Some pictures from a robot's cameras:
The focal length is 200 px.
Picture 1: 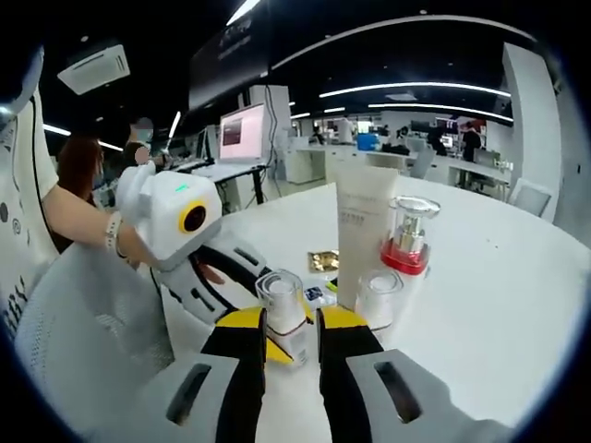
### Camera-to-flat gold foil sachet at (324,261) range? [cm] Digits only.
34.7

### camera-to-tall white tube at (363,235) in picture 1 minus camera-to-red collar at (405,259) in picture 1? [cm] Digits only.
3.7

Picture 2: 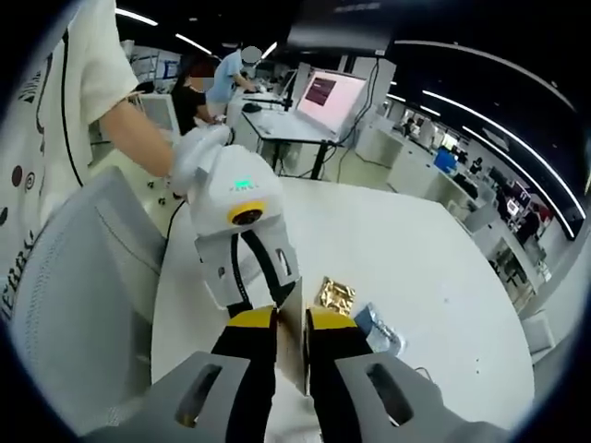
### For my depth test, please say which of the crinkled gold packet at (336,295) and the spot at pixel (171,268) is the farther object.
crinkled gold packet at (336,295)

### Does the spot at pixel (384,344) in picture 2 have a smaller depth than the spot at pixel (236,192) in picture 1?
yes

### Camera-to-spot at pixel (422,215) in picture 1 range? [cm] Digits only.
11.4

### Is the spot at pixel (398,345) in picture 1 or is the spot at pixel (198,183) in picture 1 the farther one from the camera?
spot at pixel (398,345) in picture 1

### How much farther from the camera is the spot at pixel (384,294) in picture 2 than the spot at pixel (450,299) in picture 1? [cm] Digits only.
13.1

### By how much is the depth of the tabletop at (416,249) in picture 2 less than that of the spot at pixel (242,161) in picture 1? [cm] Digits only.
28.7

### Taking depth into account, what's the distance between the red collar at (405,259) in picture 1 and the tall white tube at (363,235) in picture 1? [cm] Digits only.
4.6

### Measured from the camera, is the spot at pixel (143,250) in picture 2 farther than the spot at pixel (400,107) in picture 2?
no

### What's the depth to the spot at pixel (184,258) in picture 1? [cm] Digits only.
15.1

